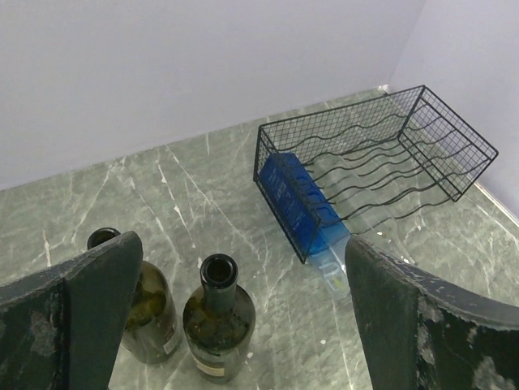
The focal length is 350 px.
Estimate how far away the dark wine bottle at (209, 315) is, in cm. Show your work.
True span ≈ 7.1 cm
Edge pixels: (184, 309), (253, 327)
Span in pixels = √((253 − 184)² + (327 − 309)²) = 71 px
Distance from the camera = focal length × true span / span in pixels = 350 × 7.1 / 71 = 35.0 cm
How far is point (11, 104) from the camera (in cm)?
54.1
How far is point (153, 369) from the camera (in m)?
0.49
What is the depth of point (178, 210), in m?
0.64
